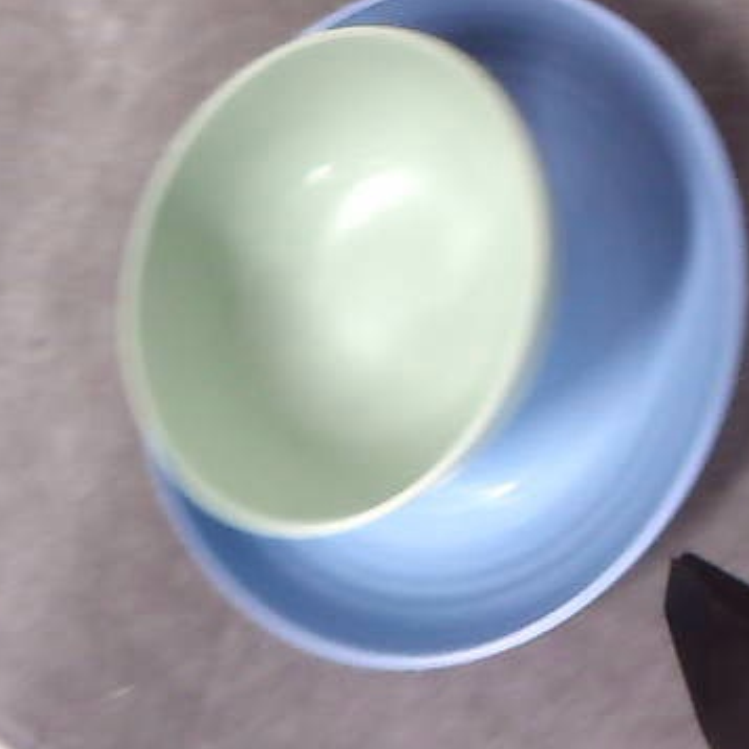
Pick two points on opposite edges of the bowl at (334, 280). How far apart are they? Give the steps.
True size ≈ 14.1 cm
Edges: (188, 496), (477, 64)
Size in pixels = √((477 − 188)² + (496 − 64)²) = 520 px
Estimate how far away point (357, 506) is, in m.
0.242
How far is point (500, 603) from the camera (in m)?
0.259
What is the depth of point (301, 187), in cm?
30.1
